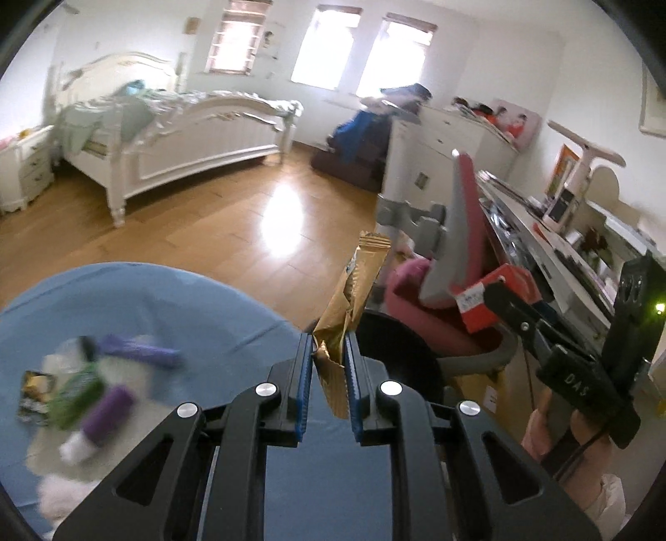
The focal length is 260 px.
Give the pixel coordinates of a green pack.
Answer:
(76, 395)

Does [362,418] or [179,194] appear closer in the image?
[362,418]

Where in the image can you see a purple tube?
[106, 415]

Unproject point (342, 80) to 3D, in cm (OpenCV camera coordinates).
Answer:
(19.3, -262.0, 268.6)

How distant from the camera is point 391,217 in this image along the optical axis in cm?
67.7

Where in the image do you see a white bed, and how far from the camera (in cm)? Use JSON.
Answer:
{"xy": [175, 137], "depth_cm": 121.1}

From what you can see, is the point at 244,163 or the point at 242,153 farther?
the point at 244,163

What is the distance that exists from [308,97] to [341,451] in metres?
3.864

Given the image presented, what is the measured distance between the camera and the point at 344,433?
21.0 cm

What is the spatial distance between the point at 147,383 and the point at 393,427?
0.773ft

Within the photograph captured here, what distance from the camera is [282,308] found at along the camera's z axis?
107.6 centimetres

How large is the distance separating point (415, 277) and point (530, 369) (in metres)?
0.615

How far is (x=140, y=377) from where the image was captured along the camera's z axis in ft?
0.614

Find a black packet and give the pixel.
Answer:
(35, 389)

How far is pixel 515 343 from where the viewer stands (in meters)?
0.439

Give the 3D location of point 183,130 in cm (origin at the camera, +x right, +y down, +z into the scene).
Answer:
(-91.3, -92.5, 123.6)

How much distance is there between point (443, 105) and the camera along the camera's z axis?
2326 mm

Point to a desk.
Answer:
(554, 266)

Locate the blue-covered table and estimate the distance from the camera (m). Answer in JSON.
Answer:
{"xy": [200, 299], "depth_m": 0.275}

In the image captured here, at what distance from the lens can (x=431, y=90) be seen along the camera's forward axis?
2304 millimetres

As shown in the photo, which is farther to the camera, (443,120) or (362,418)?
(443,120)

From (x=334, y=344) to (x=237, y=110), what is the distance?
6.722ft

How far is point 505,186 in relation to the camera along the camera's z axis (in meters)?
0.856
